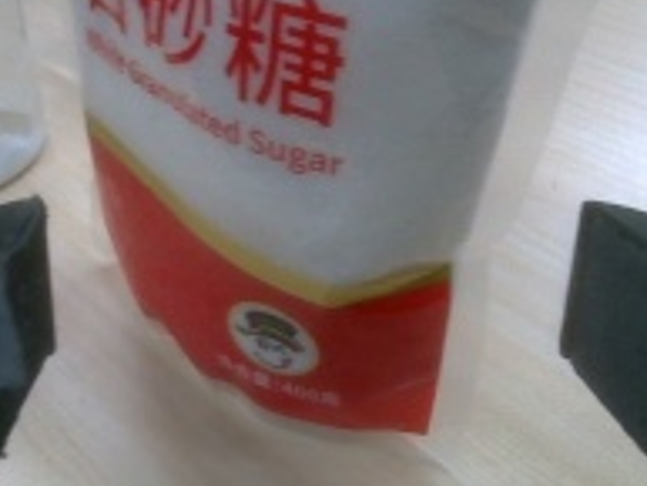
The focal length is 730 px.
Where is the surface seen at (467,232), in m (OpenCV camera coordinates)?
(0.027, -0.002, 0.142)

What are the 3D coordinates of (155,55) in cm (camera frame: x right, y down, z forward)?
(-3.3, -3.7, 13.8)

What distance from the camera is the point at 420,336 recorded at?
157 millimetres

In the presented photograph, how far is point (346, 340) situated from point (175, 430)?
62mm

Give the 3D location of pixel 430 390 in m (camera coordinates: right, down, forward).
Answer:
(0.024, 0.033, 0.171)

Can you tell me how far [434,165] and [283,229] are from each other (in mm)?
32

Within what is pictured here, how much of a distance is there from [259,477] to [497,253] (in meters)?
0.113

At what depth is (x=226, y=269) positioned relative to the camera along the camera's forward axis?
0.157 meters

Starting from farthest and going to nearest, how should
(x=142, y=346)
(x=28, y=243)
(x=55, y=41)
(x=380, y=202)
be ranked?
(x=55, y=41) > (x=142, y=346) > (x=380, y=202) > (x=28, y=243)

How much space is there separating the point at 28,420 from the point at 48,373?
15 mm

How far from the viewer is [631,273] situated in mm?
92

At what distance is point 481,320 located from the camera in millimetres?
227

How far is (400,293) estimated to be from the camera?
14.8 centimetres

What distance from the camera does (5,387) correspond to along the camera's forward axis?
0.263ft

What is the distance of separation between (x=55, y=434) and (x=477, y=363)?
11.7 centimetres

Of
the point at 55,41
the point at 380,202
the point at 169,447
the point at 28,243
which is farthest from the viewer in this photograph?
the point at 55,41

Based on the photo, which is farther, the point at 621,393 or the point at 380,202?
the point at 380,202

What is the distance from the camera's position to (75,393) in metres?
0.196

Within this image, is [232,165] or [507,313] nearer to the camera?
[232,165]

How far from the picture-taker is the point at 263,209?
14.0 centimetres

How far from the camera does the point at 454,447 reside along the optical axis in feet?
0.636

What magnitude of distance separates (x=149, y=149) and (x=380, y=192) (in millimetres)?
56

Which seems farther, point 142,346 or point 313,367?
point 142,346
